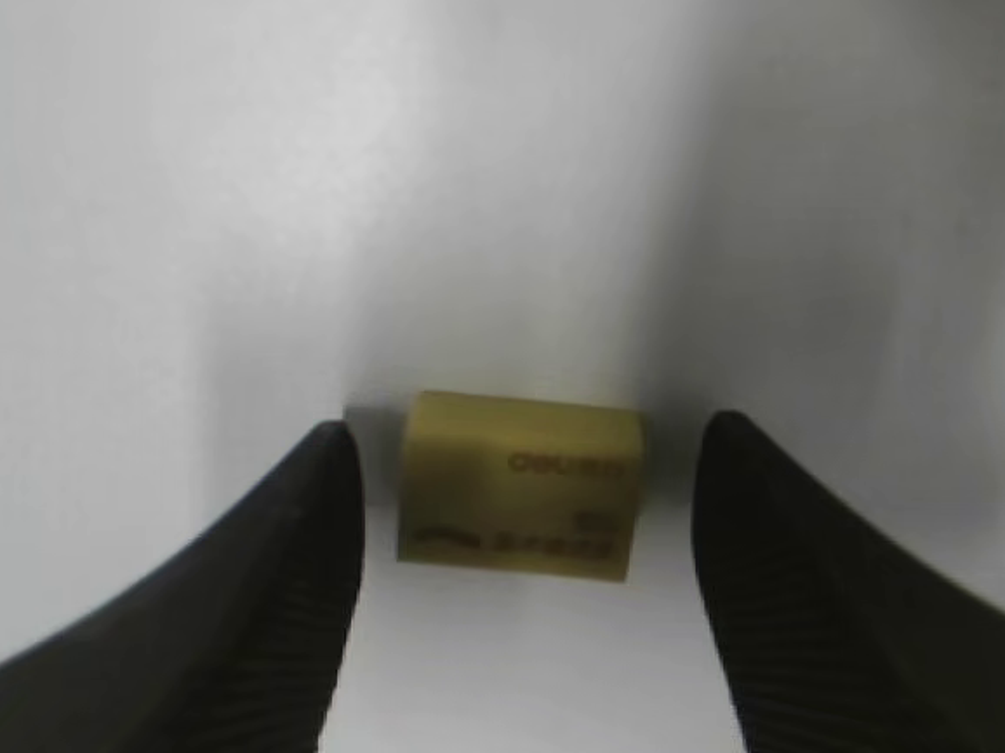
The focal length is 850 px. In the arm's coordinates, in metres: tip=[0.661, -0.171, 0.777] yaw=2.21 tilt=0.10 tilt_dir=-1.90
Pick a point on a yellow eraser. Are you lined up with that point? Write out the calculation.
Yellow eraser: at (522, 484)
Going straight down, the gripper lands at: (531, 481)
Gap right in the image ≈ -0.001 m
Gap up in the image ≈ 0.006 m
Image right, in the arm's axes = (cos(yaw), sin(yaw)) = (cos(2.21), sin(2.21)) = (-0.597, 0.803)
Image up, in the arm's axes = (-sin(yaw), cos(yaw)) = (-0.803, -0.597)
Move = gap right × image right + gap up × image up = -0.001 × (-0.597, 0.803) + 0.006 × (-0.803, -0.597) = (-0.004, -0.004) m
Goal = tip + move = (0.661, -0.171) + (-0.004, -0.004) = (0.657, -0.175) m
Length of the move = √((-0.004)² + (-0.004)²) = 0.006 m
Lined up (within 0.02 m)? 0.006 < 0.02, so yes
